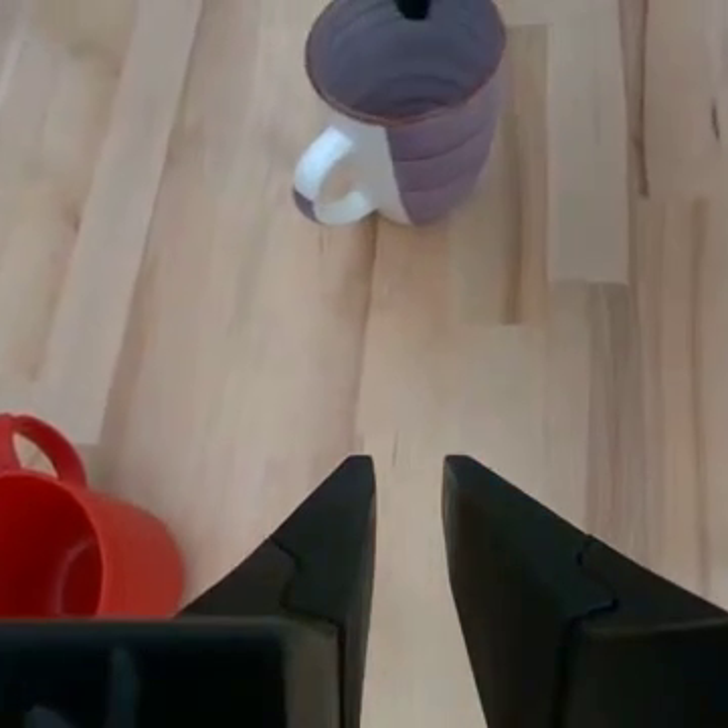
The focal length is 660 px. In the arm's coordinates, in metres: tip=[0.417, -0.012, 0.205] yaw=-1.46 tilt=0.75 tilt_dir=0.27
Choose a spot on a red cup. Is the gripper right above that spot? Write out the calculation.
Red cup: pixel (33, 549)
Going straight down, the gripper lands at: (446, 576)
Gap right in the picture ≈ -0.188 m
Gap up in the picture ≈ 0.011 m
Picture right, in the arm's axes = (cos(yaw), sin(yaw)) = (cos(-1.46), sin(-1.46)) = (0.111, -0.994)
Picture up, in the arm's axes = (-sin(yaw), cos(yaw)) = (0.994, 0.111)
Move = gap right · picture right + gap up · picture up = -0.188 · (0.111, -0.994) + 0.011 · (0.994, 0.111) = (-0.010, 0.188) m
Target = tip + move = (0.417, -0.012) + (-0.010, 0.188) = (0.407, 0.176) m
Length of the move = √((-0.010)² + 0.188²) = 0.188 m
Lined up (within 0.02 m)? 0.188 ≥ 0.02, so no
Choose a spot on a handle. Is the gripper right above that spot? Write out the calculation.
Handle: pixel (330, 150)
Going straight down, the gripper lands at: (446, 576)
Gap right in the picture ≈ -0.039 m
Gap up in the picture ≈ 0.171 m
Picture right, in the arm's axes = (cos(yaw), sin(yaw)) = (cos(-1.46), sin(-1.46)) = (0.111, -0.994)
Picture up, in the arm's axes = (-sin(yaw), cos(yaw)) = (0.994, 0.111)
Move = gap right · picture right + gap up · picture up = -0.039 · (0.111, -0.994) + 0.171 · (0.994, 0.111) = (0.166, 0.058) m
Target = tip + move = (0.417, -0.012) + (0.166, 0.058) = (0.583, 0.046) m
Length of the move = √(0.166² + 0.058²) = 0.176 m
Lined up (within 0.02 m)? 0.176 ≥ 0.02, so no
